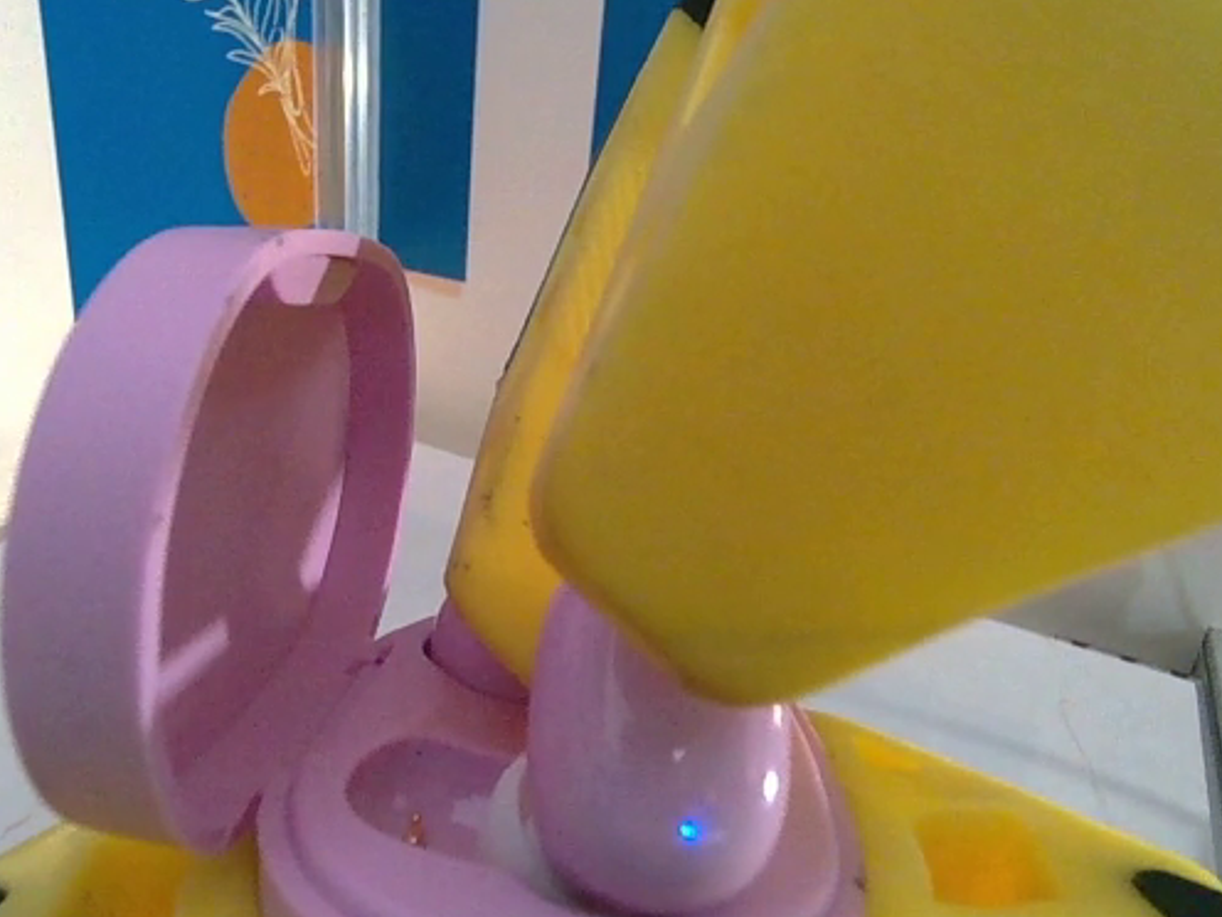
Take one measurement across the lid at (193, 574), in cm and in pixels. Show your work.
Real size ≈ 4.0 cm
Opposite edges: (146, 836), (256, 232)
Size in pixels = √((256 − 146)² + (836 − 232)²) = 614 px
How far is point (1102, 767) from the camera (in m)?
0.508
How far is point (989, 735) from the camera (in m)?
0.527
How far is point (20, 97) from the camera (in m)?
0.605
